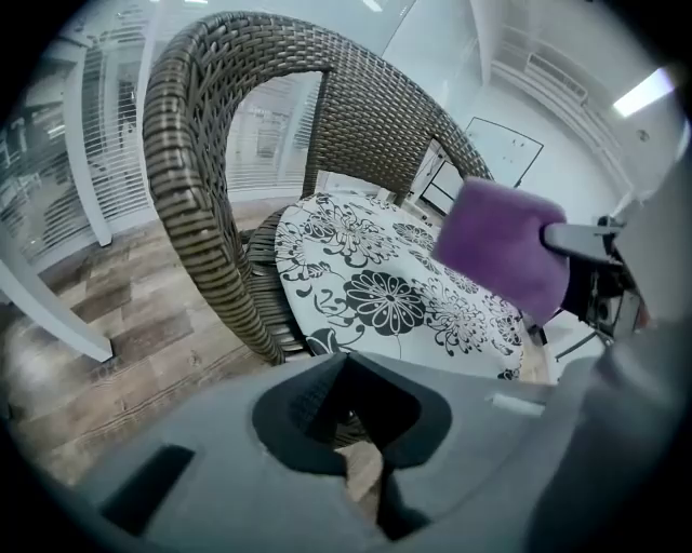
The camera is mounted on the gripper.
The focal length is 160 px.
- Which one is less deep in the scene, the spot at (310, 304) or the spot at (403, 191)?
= spot at (310, 304)
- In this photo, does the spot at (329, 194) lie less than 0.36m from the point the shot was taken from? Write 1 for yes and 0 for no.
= 1
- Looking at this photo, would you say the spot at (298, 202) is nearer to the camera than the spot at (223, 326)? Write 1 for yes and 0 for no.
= 1
